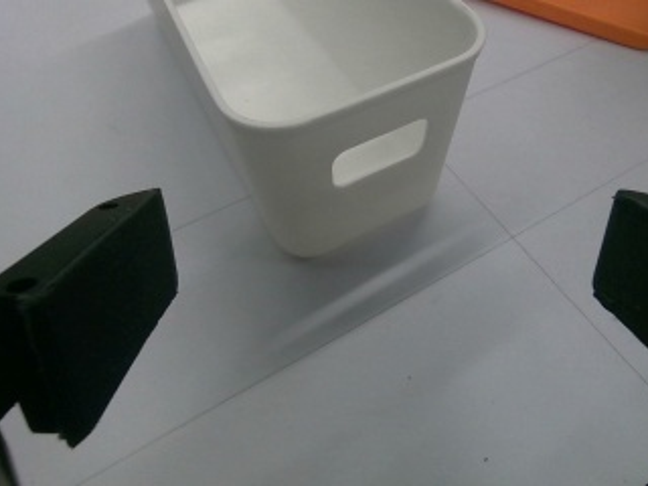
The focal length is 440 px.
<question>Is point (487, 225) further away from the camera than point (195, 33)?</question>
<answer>no</answer>
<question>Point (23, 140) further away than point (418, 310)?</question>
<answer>yes</answer>
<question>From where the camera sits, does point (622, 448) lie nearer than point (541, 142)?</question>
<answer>yes</answer>
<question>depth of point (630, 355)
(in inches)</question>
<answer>6.9 in</answer>
